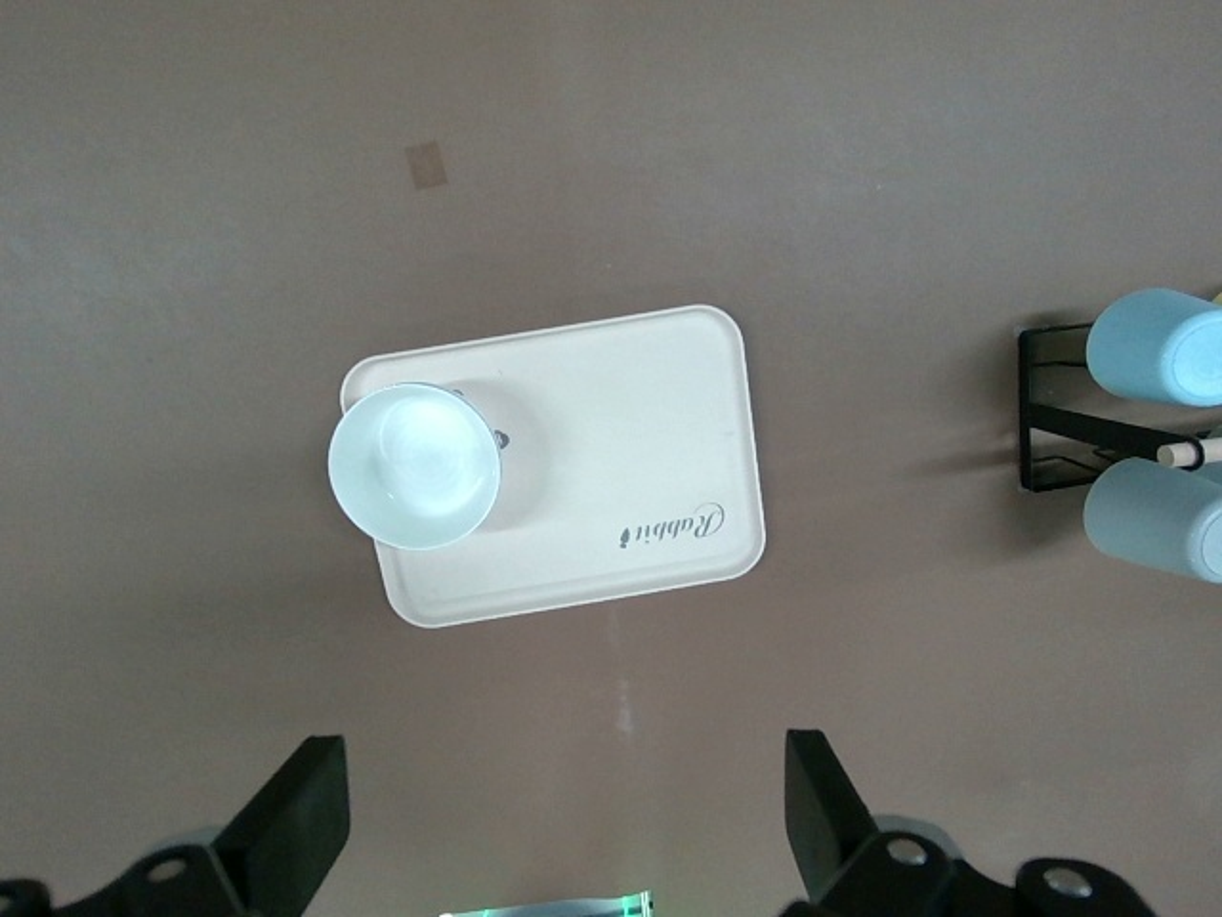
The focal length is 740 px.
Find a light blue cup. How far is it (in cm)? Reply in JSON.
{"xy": [1158, 344], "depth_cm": 43.5}
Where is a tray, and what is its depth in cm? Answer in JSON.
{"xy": [631, 438], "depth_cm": 58.0}
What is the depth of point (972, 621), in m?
0.631
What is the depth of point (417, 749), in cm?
63.2
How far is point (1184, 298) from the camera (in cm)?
44.7
